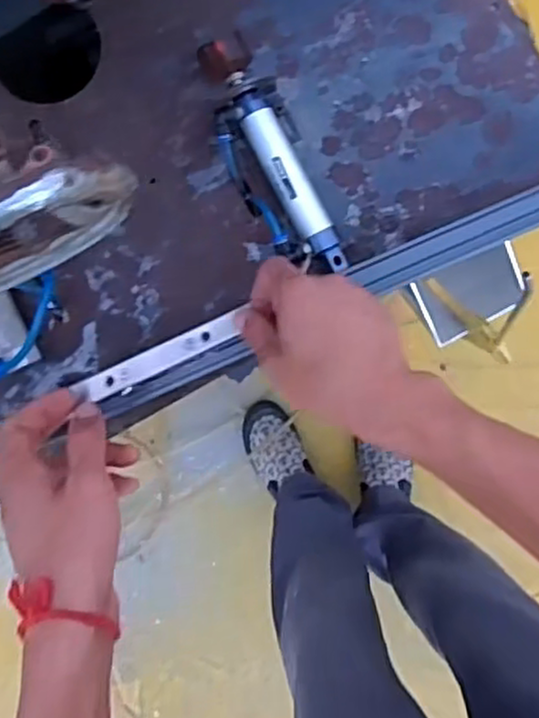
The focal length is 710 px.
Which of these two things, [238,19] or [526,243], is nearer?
[238,19]

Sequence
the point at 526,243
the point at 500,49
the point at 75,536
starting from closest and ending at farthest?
the point at 75,536, the point at 500,49, the point at 526,243

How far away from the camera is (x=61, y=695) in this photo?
0.42 m

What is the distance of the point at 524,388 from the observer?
146.3 cm

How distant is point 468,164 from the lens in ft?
1.98

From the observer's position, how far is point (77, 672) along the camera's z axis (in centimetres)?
42.2

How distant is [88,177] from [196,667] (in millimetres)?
1414

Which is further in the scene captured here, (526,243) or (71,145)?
(526,243)

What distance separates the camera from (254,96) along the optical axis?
577 mm

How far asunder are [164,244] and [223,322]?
12.6 centimetres

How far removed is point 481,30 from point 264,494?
39.26 inches

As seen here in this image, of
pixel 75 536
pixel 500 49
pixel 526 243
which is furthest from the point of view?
pixel 526 243

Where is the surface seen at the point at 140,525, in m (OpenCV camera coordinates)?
(-0.240, 0.301, 1.459)

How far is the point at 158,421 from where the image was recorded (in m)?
1.44

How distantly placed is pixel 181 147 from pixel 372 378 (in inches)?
12.28

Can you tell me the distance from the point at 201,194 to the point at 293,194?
0.290 feet

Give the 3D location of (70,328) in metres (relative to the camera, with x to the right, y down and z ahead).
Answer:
(-0.173, -0.031, 0.646)

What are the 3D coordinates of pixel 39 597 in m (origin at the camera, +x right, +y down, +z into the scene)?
(-0.123, 0.123, 0.424)

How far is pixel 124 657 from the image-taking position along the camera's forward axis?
4.956ft

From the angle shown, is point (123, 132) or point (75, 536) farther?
point (123, 132)

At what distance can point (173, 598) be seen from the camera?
1489 millimetres

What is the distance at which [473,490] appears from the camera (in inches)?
15.09

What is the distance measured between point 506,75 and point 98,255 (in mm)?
395
